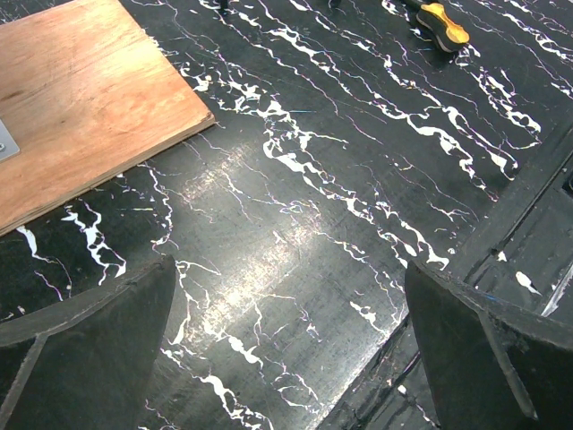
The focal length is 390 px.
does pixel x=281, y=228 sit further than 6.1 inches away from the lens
yep
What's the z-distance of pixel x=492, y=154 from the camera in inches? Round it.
approximately 17 inches
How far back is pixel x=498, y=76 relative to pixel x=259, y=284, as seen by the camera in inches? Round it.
approximately 6 inches
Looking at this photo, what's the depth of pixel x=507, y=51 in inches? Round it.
approximately 20 inches
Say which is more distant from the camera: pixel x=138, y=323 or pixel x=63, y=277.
pixel x=63, y=277
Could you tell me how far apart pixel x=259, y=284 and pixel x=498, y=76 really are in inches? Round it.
approximately 16 inches
